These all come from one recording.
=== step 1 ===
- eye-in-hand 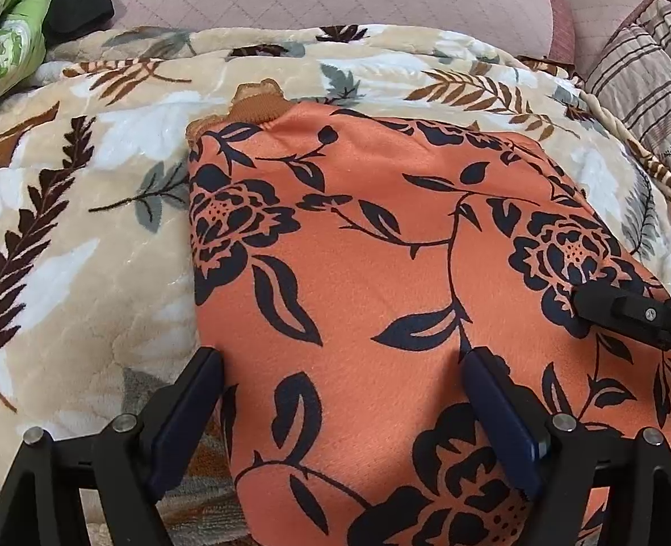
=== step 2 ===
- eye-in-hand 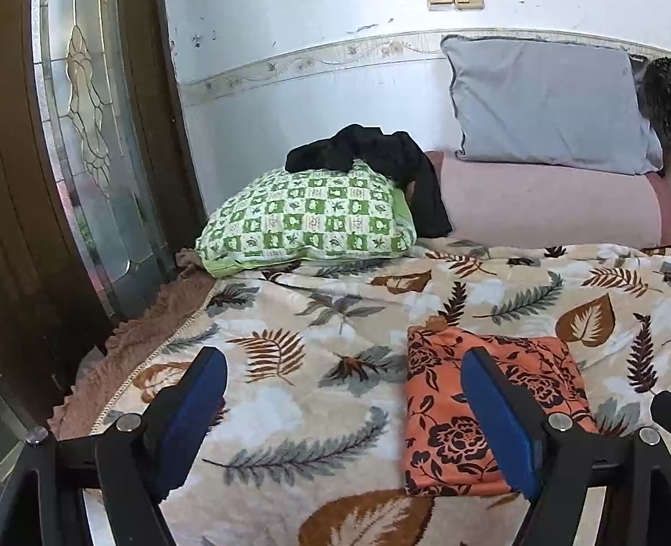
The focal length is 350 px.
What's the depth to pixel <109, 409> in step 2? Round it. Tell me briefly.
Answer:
About 0.48 metres.
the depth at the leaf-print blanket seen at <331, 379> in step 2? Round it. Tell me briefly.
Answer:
About 0.53 metres.
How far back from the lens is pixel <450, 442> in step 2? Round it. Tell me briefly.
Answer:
Looks like 0.33 metres.
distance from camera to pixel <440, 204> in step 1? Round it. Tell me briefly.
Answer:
Approximately 0.16 metres.
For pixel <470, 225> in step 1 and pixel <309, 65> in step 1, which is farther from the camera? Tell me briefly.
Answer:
Farther: pixel <309, 65> in step 1
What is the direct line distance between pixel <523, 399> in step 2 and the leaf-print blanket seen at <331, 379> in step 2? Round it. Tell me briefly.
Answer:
Looks like 0.47 metres.
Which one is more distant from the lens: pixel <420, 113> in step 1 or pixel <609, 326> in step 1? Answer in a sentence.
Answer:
Pixel <420, 113> in step 1 is the farther one.
